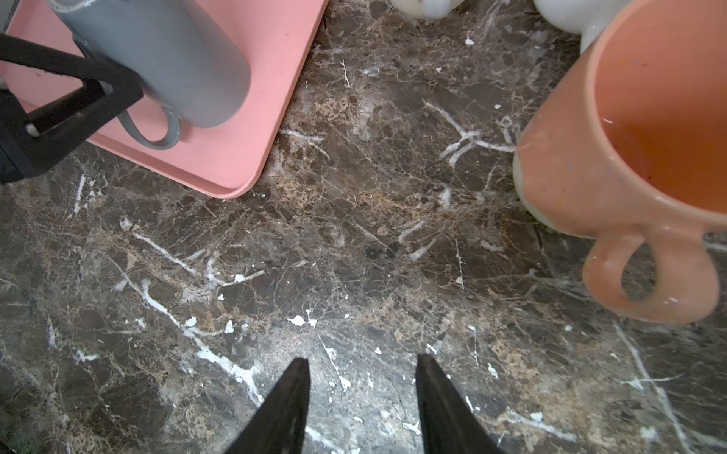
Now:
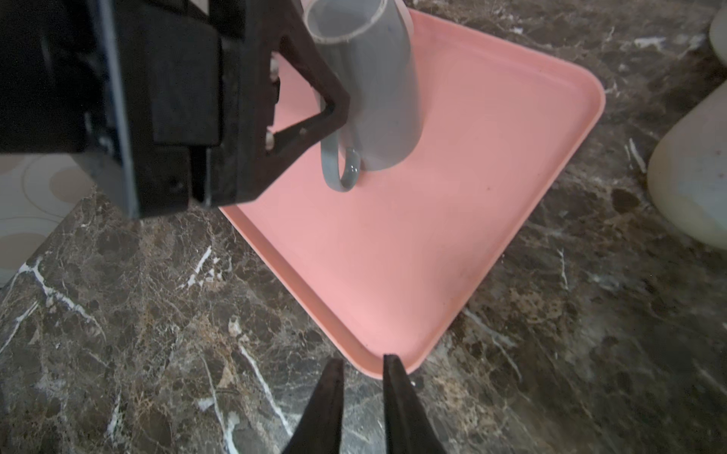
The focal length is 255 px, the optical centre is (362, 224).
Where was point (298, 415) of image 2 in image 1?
[191, 256]
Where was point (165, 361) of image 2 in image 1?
[78, 275]
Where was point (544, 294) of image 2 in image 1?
[336, 96]
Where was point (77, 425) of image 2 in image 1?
[22, 355]
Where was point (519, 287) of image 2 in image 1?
[320, 99]
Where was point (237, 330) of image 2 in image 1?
[129, 224]
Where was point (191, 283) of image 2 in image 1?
[77, 210]
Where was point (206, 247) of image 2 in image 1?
[80, 177]
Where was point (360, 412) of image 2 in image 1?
[233, 231]
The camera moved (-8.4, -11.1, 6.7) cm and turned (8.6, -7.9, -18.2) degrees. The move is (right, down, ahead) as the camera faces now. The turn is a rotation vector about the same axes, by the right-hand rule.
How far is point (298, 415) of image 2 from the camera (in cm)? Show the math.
Same point in image 1: (191, 256)
Lens distortion: small, but non-square pixels can throw off triangulation
Estimated depth: about 18.2 cm
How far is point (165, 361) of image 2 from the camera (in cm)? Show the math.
Same point in image 1: (78, 275)
Lens distortion: small, but non-square pixels can throw off triangulation
Estimated depth: about 22.3 cm
